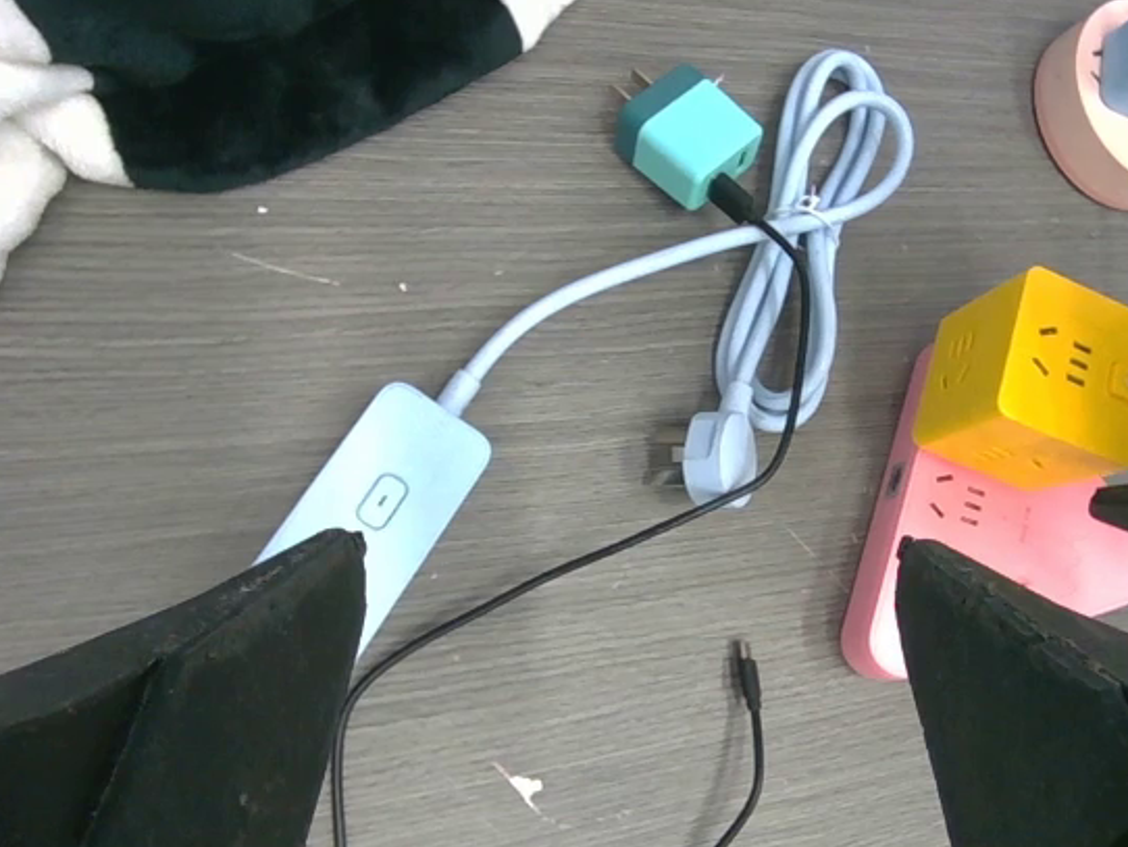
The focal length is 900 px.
**Question:** If someone looked at this image through the back of the sheet, on which side of the yellow cube socket adapter located at (1037,396) would they see the teal adapter located at (689,136), left or right?
a) left
b) right
**Answer:** b

**Question:** From which side of the photo should a sideways-moving cover start so that the teal adapter located at (689,136) stays visible longer than the yellow cube socket adapter located at (1037,396), left or right?
a) left
b) right
**Answer:** b

**Question:** In a top-to-bottom list of what's in the photo, would the yellow cube socket adapter located at (1037,396) be placed after the teal adapter located at (689,136)?
a) yes
b) no
**Answer:** a

